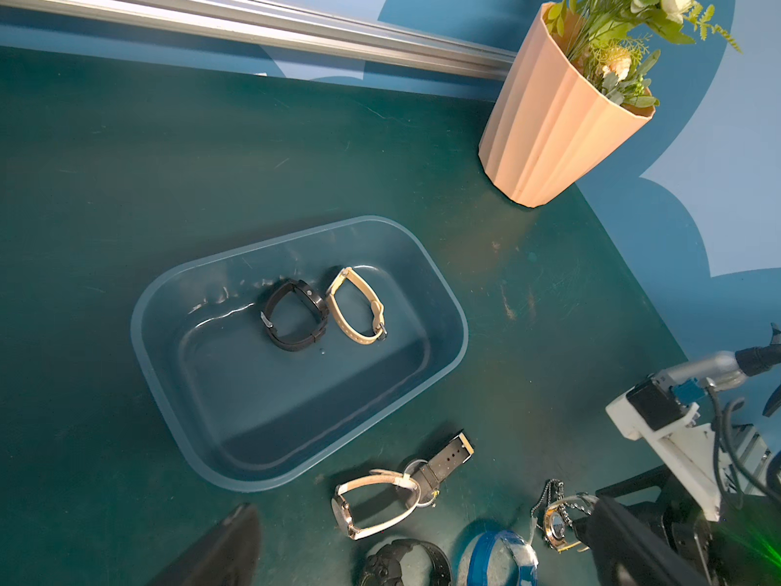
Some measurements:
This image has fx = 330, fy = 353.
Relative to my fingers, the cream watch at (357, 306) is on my left.
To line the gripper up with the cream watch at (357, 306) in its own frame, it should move 7.0 cm left and 6.3 cm down.
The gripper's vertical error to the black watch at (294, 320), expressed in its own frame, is 5.8 cm down.
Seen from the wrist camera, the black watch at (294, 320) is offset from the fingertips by 12.2 cm left.
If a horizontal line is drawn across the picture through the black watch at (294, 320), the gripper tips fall below it.
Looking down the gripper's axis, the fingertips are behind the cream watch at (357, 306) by 24.4 cm.
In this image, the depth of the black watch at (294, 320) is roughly 30.6 cm.
